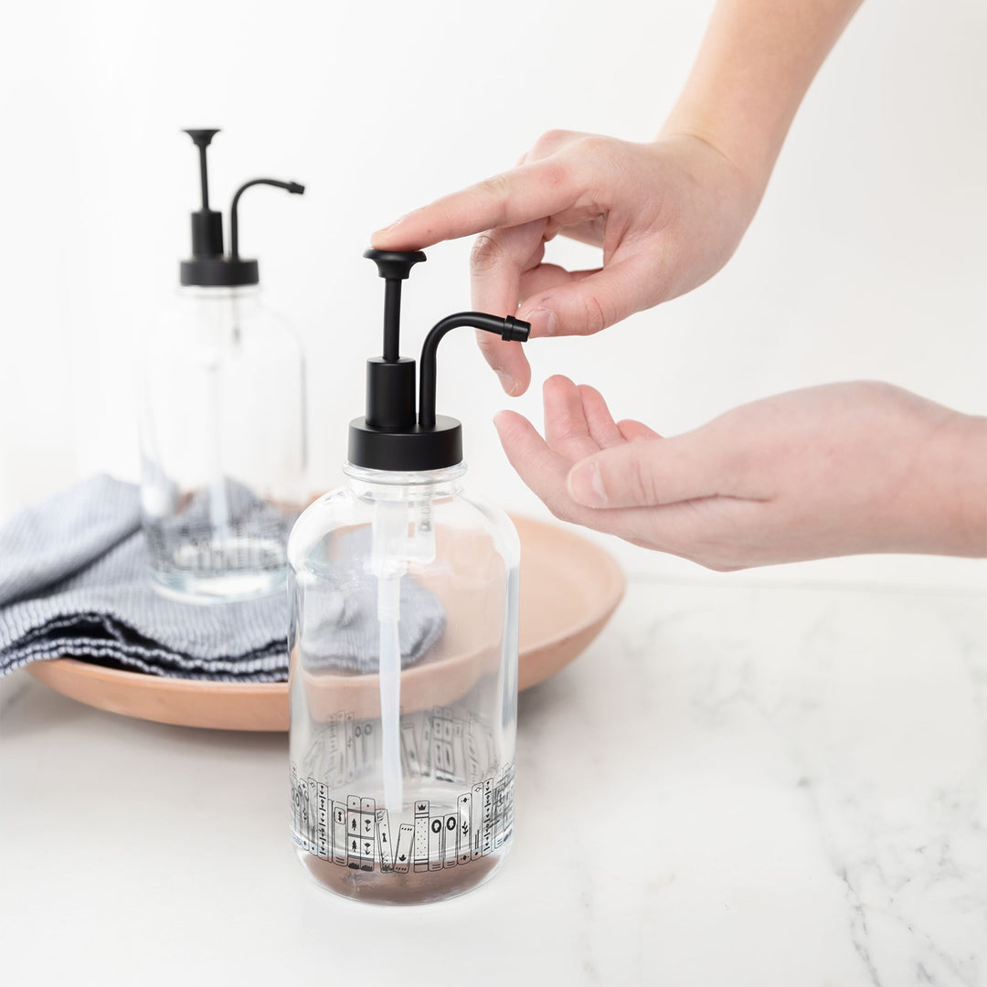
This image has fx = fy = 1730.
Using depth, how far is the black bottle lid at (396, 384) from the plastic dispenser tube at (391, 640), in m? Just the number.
0.088
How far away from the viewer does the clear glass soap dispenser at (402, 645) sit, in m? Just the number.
0.616
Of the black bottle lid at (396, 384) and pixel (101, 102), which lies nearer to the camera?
black bottle lid at (396, 384)
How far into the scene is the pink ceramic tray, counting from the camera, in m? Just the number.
0.664
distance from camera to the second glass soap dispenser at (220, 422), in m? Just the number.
0.844
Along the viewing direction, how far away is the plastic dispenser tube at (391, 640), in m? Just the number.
0.572
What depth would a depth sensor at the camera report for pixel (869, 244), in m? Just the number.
0.841
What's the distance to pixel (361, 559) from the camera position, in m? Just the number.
0.590
